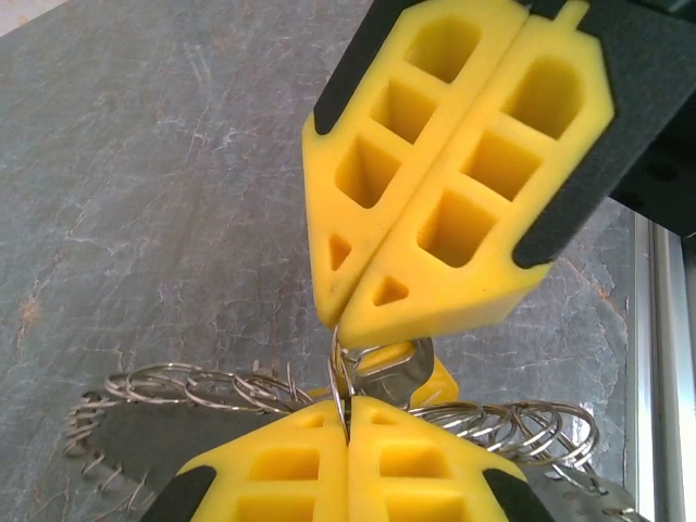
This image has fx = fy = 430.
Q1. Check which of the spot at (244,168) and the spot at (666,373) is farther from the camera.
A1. the spot at (244,168)

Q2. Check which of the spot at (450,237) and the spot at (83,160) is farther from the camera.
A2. the spot at (83,160)

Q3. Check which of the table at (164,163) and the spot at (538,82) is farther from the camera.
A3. the table at (164,163)

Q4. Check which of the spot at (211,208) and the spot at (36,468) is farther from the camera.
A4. the spot at (211,208)

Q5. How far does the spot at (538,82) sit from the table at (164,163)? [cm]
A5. 35.3 centimeters

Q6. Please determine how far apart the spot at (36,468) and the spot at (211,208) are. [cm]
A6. 19.4 centimeters

